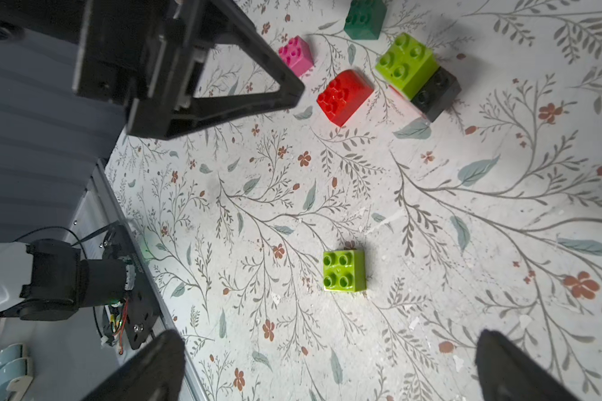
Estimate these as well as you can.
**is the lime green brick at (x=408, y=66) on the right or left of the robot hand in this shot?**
right

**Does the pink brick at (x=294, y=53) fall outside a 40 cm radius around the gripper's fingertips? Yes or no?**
No.

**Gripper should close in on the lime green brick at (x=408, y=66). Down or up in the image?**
up

